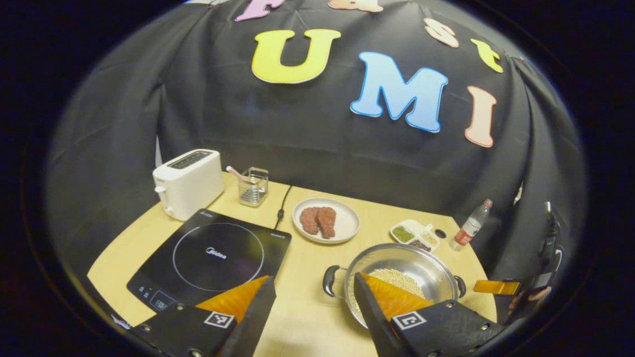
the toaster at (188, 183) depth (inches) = 16.7
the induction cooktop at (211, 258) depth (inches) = 12.0
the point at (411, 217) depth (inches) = 26.1
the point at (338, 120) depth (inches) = 26.0
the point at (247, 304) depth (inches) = 3.4
